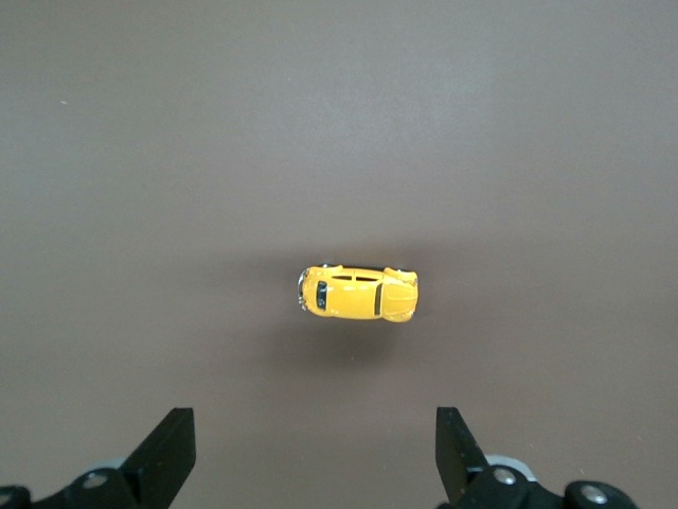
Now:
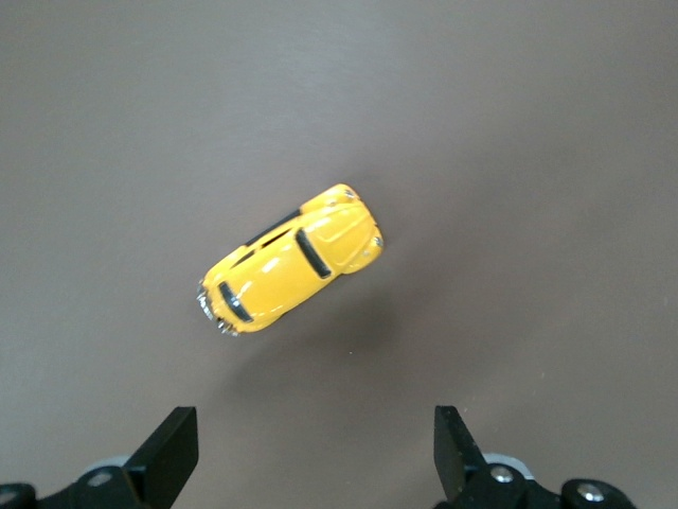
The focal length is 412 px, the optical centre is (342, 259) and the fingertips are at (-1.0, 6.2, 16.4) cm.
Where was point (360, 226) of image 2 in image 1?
[409, 301]
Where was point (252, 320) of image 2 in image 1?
[323, 310]
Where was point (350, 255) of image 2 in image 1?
[394, 312]
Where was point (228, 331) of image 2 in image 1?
[301, 303]
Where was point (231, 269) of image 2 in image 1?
[332, 278]
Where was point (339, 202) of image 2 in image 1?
[408, 282]
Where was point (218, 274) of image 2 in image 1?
[321, 273]
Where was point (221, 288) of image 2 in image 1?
[319, 283]
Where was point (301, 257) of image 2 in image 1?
[373, 298]
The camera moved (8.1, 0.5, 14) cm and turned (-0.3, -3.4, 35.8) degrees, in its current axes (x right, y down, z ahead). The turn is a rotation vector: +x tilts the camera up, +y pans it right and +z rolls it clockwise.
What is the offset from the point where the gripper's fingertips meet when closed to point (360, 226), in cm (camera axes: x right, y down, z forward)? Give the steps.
Same point in image 1: (409, 301)
Lens distortion: small
Without the rotation = (409, 301) rotated by (0.3, 3.4, -35.8) degrees = (444, 244)
Shift in x = 444 - 360 = 84 px
Pixels from centre = 444 - 342 = 102 px
Depth = (focal length × move right - pixels from centre × move ahead) / shift = (412 × 8.1 - 102 × 14) / 84 = (3337.2 - 1428) / 84 = 1909.2 / 84 = 22.7 cm
Right of the camera = (x - centre x) × depth / focal length = (360 - 342) × 22.7 / 412 = 1.0 cm
Down from the camera = (y - centre y) × depth / focal length = (226 - 259) × 22.7 / 412 = -1.8 cm
Offset = (right, down, depth) - fingertips = (1.0, -1.8, 22.7) - (-1.0, 6.2, 16.4) = (2.0, -8.0, 6.3) cm
Would the fingertips close on that exact spot? no
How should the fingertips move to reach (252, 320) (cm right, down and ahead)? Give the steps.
Same point in image 1: (323, 310)
Lens distortion: small
Without the rotation = (323, 310) rotated by (0.3, 3.4, -35.8) degrees = (379, 302)
Shift in x = 379 - 252 = 127 px
Pixels from centre = 379 - 342 = 37 px
Depth = (focal length × move right - pixels from centre × move ahead) / shift = (412 × 8.1 - 37 × 14) / 127 = (3337.2 - 518) / 127 = 2819.2 / 127 = 22.2 cm
Right of the camera = (x - centre x) × depth / focal length = (252 - 342) × 22.2 / 412 = -4.8 cm
Down from the camera = (y - centre y) × depth / focal length = (320 - 259) × 22.2 / 412 = 3.3 cm
Offset = (right, down, depth) - fingertips = (-4.8, 3.3, 22.2) - (-1.0, 6.2, 16.4) = (-3.8, -2.9, 5.8) cm
Would the fingertips close on that exact spot? no
